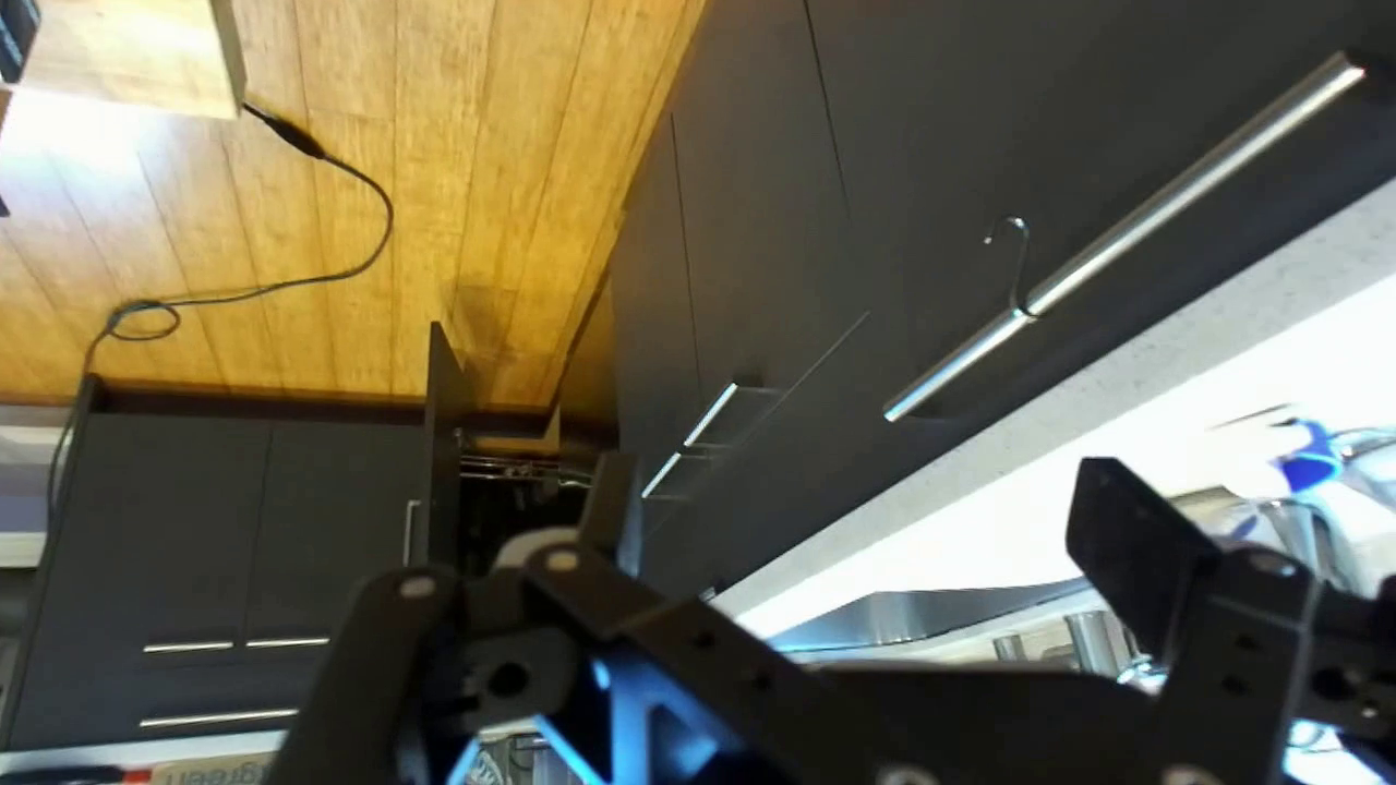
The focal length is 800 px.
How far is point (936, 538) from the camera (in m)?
0.66
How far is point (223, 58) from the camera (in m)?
0.35
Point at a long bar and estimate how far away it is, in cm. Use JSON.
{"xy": [1130, 233], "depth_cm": 41.9}
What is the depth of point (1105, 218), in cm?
44.8
